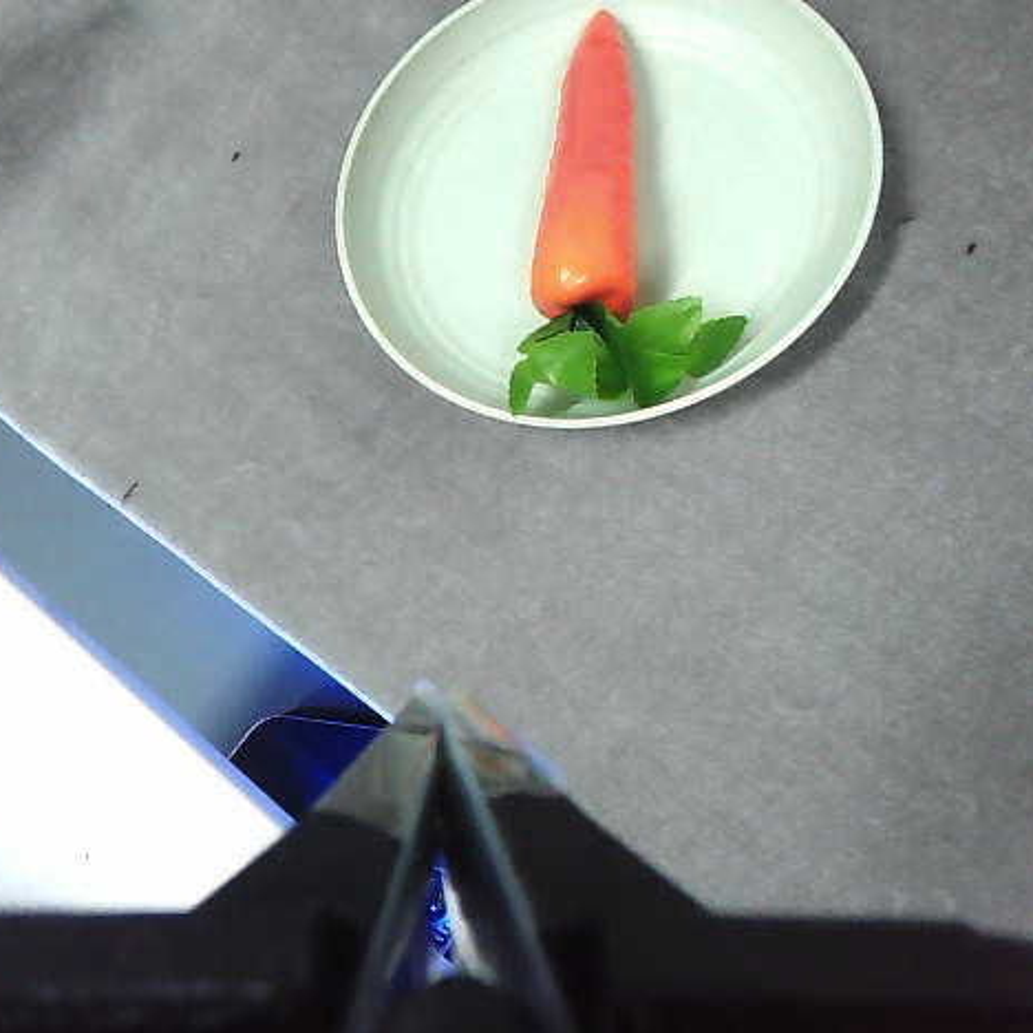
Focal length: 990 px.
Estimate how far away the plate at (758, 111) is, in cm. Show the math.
Real span ≈ 19.9 cm
Edge pixels: (336, 214), (875, 214)
Span in pixels = 875 - 336 = 539 px
Distance = focal length · real span / span in pixels = 990 · 19.9 / 539 = 36.6 cm
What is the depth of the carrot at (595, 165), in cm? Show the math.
Real span ≈ 3.0 cm
Edge pixels: (552, 165), (634, 165)
Span in pixels = 634 - 552 = 82 px
Distance = focal length · real span / span in pixels = 990 · 3.0 / 82 = 36.2 cm
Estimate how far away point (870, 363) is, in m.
0.35
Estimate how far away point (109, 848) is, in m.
0.40
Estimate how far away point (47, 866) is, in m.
0.39
